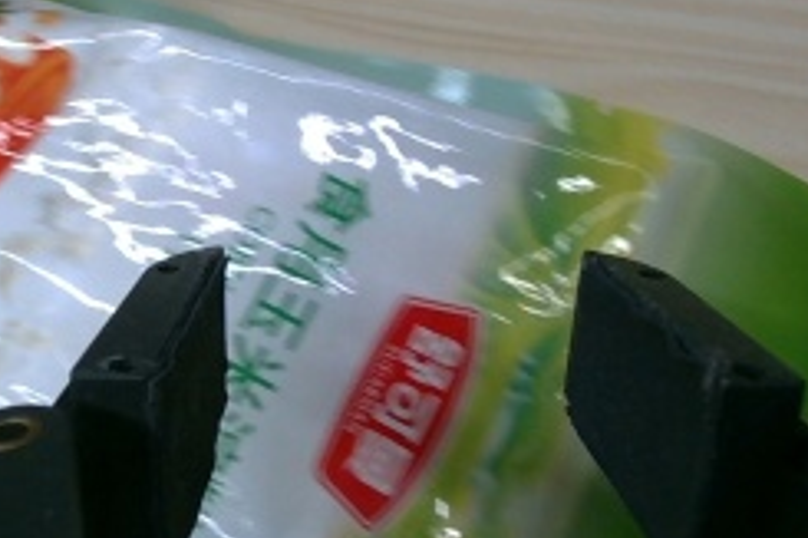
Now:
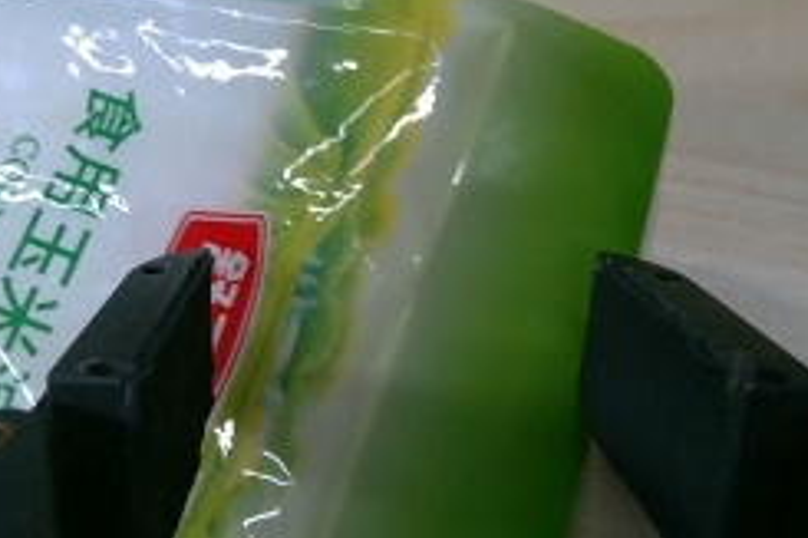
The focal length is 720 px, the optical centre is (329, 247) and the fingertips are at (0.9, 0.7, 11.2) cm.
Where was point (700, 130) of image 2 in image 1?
out of view
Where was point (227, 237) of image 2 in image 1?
[442, 325]
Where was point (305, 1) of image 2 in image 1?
[528, 120]
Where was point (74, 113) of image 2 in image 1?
[307, 193]
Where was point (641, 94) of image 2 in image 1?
out of view
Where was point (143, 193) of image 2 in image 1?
[367, 274]
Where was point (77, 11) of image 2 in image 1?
[321, 102]
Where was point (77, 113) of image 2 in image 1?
[310, 193]
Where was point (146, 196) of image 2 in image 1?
[370, 277]
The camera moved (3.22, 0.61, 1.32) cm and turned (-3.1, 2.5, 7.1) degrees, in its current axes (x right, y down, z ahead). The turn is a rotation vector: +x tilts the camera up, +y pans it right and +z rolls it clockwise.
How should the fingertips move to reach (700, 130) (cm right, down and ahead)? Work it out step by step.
Match in image 1: out of view, so can't triangulate
Depth ≈ 12.2 cm
Right of the camera = (x − centre x) × depth ÷ focal length = (700 − 329) × 12.2 ÷ 720 = 6.3 cm
Down from the camera = (y − centre y) × depth ÷ focal length = (130 − 247) × 12.2 ÷ 720 = -2.0 cm
From the fingertips = (right, down, depth) − fingertips = (6.3, -2.0, 12.2) − (0.9, 0.7, 11.2) = (5.4, -2.7, 1.0) cm
Between the fingers? no
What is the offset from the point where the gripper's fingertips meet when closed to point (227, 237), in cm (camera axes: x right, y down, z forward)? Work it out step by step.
Match in image 1: (442, 325)
Lens distortion: small
Corrected for the turn = (442, 325) rotated by (3.1, -2.5, -7.1) degrees = (416, 273)
Parallax in x = 416 − 227 = 189 px
Pixels from centre = 416 − 329 = 87 px
Depth = (focal length × move right − pixels from centre × move ahead) ÷ parallax = (720 × 3.22 − 87 × 1.32) ÷ 189 = (2318.4 − 114.84) ÷ 189 = 2203.56 ÷ 189 = 11.7 cm
Right of the camera = (x − centre x) × depth ÷ focal length = (227 − 329) × 11.7 ÷ 720 = -1.7 cm
Down from the camera = (y − centre y) × depth ÷ focal length = (237 − 247) × 11.7 ÷ 720 = -0.2 cm
From the fingertips = (right, down, depth) − fingertips = (-1.7, -0.2, 11.7) − (0.9, 0.7, 11.2) = (-2.6, -0.9, 0.5) cm
Between the fingers? maybe
